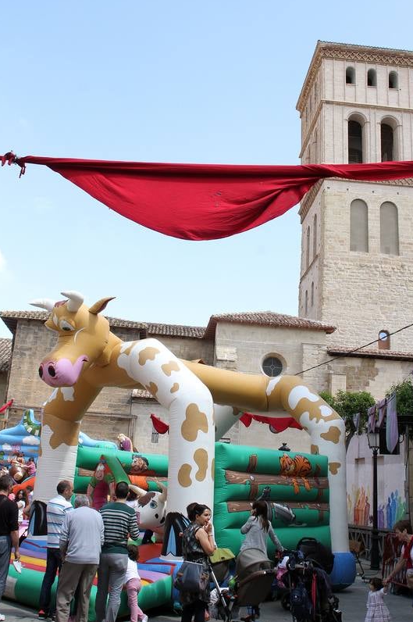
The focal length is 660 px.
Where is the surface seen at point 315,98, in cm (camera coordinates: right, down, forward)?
(780, -1513, 4713)

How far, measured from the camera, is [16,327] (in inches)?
1235

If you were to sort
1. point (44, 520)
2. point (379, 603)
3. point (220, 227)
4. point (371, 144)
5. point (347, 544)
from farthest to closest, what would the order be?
point (371, 144) > point (347, 544) > point (44, 520) > point (379, 603) > point (220, 227)

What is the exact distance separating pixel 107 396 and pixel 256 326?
8192 millimetres

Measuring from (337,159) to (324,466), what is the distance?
35.1 metres

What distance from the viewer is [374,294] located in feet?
135

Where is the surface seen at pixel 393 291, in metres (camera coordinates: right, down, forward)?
(11.74, -1.25, 41.32)

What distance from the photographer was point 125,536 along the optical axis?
7.12 m

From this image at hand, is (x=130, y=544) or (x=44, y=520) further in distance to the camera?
(x=44, y=520)

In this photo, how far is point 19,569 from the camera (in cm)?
864

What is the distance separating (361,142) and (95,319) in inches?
1559

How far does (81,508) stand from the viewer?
6.95m

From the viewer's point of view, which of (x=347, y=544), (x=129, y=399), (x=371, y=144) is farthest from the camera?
(x=371, y=144)

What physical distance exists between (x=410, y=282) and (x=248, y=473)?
33.9 m

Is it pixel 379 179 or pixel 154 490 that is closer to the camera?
pixel 379 179

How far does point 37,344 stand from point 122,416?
17.4ft

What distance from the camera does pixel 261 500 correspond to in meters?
7.90

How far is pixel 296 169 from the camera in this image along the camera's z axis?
6487 millimetres

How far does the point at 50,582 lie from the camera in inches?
302

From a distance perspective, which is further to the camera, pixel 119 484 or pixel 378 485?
pixel 378 485

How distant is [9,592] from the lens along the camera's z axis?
8636mm

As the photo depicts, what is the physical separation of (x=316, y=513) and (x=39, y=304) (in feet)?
19.5

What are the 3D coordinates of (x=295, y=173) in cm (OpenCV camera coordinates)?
(88, -136, 651)
